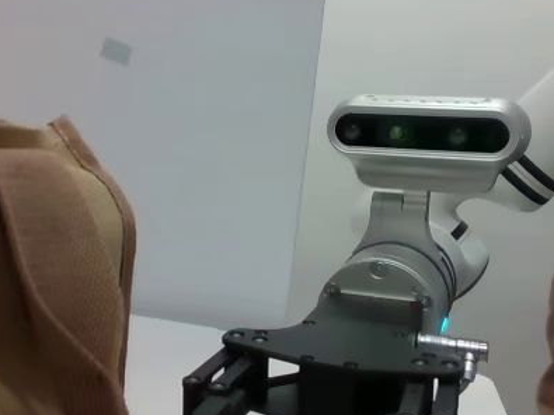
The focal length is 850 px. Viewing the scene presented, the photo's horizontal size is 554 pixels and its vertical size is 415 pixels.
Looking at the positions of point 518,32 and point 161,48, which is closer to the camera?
point 161,48

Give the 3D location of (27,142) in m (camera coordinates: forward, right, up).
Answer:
(0.294, -0.087, 0.023)

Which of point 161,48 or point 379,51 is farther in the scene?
point 379,51

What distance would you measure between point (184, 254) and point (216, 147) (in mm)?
117

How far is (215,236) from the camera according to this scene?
2.896 ft

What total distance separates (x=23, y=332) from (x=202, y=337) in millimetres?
574

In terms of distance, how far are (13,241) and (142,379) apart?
46.3cm

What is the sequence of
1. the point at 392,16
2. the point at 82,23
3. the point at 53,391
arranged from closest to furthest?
the point at 53,391, the point at 82,23, the point at 392,16

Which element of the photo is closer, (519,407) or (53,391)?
(53,391)

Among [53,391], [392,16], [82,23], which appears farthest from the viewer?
[392,16]

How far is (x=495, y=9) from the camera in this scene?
2.385m

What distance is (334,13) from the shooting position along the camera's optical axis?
93.98 inches

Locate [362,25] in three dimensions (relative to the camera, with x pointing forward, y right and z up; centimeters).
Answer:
(239.2, 23.8, 50.8)

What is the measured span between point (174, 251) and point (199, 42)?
21.7 cm

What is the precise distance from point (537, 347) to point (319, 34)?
2025 mm

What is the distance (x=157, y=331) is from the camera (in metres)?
0.830

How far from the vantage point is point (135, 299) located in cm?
89.5

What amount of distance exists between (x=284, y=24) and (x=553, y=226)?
74.77 inches

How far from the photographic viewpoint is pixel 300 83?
85.9cm

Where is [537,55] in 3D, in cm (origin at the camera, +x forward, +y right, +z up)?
(240.8, 71.7, 42.2)

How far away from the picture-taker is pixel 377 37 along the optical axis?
2398mm

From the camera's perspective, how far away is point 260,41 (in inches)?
33.63

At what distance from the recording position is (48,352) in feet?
0.873
